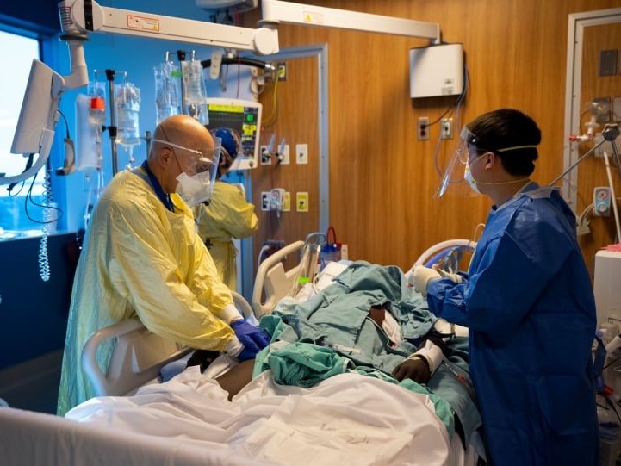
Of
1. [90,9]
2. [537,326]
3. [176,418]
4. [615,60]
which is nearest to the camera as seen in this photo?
[176,418]

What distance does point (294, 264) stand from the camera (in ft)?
14.1

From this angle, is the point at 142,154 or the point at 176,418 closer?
the point at 176,418

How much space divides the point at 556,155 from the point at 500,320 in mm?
2204

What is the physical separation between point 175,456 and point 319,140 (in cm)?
335

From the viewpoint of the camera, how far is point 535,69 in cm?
342

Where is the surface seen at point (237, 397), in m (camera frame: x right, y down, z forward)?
(-0.23, 0.53, 1.66)

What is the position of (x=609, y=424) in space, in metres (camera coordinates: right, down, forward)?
(1.33, 0.85, 2.30)

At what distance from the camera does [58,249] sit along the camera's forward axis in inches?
176

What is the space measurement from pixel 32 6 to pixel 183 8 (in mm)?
1266

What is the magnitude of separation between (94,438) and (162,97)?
8.30ft

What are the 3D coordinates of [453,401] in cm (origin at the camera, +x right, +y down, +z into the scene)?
(46, 55, 167)

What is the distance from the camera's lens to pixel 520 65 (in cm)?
345

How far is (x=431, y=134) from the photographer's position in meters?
3.77

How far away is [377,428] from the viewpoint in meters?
1.43

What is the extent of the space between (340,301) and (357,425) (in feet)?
3.00

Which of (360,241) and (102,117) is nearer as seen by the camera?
(102,117)

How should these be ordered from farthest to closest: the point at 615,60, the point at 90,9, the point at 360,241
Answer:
the point at 360,241 > the point at 615,60 > the point at 90,9

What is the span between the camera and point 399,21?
10.8 feet

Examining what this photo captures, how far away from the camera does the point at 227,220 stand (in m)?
3.36

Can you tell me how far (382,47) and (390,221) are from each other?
1.30m

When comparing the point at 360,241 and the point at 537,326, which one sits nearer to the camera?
the point at 537,326

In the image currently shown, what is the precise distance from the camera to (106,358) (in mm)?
1953
